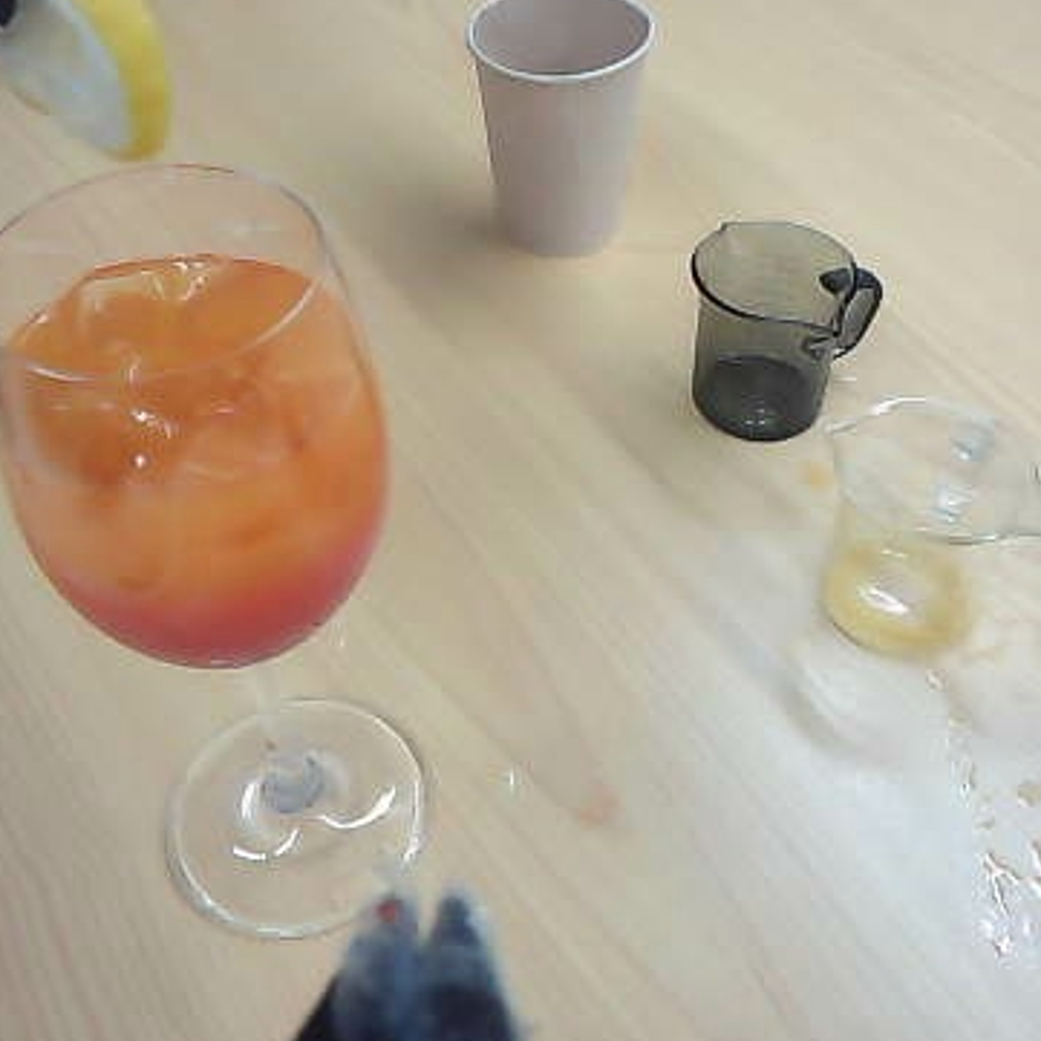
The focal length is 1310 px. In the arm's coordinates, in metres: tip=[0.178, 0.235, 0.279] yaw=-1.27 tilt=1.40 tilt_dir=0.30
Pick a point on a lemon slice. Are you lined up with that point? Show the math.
Lemon slice: pixel (76, 47)
Going straight down, the gripper lands: below the image
Offset right in the image: about -0.074 m
Offset up in the image: about 0.158 m
Image right, in the arm's axes = (cos(yaw), sin(yaw)) = (cos(-1.27), sin(-1.27)) = (0.296, -0.955)
Image up, in the arm's axes = (-sin(yaw), cos(yaw)) = (0.955, 0.296)
Move = offset right * image right + offset up * image up = -0.074 * (0.296, -0.955) + 0.158 * (0.955, 0.296) = (0.129, 0.117) m
New position = tip + move = (0.178, 0.235) + (0.129, 0.117) = (0.307, 0.352) m
Length of the move = sqrt(0.129^2 + 0.117^2) = 0.174 m
Lined up (within 0.02 m)? 0.174 >= 0.02, so no
